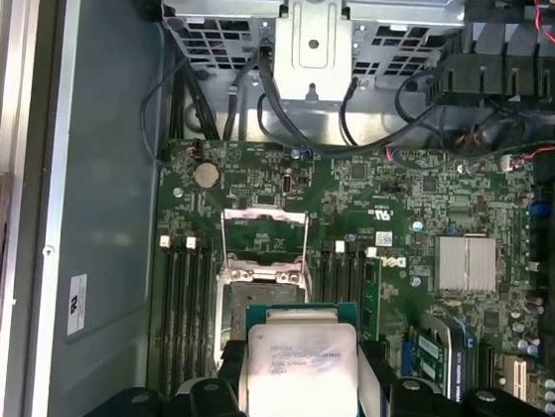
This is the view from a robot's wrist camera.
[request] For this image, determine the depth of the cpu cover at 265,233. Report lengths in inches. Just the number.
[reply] 12.5
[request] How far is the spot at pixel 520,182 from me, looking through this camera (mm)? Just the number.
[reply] 315
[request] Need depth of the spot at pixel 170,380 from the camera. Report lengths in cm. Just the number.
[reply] 31.3
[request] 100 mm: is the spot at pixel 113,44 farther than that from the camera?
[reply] Yep.
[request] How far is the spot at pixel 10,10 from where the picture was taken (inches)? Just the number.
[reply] 14.0
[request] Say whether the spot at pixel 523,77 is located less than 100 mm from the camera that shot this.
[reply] Nope.
